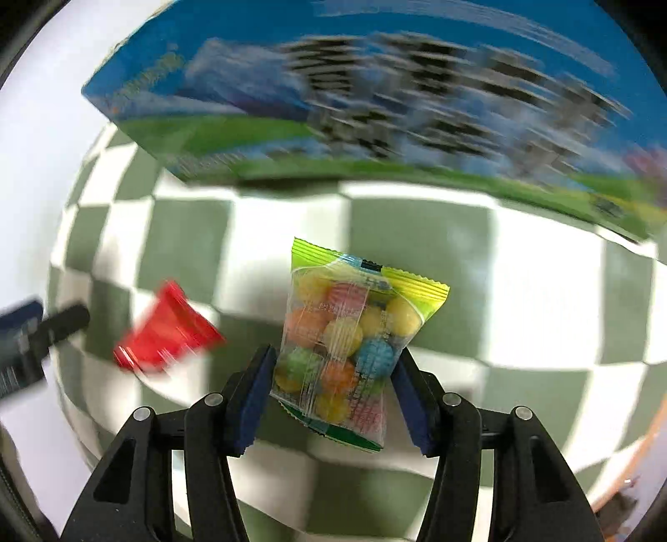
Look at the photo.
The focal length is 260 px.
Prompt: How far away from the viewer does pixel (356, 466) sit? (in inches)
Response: ~4.2 in

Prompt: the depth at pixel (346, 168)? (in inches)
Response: ~4.8 in

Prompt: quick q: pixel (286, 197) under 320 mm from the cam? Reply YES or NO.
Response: YES

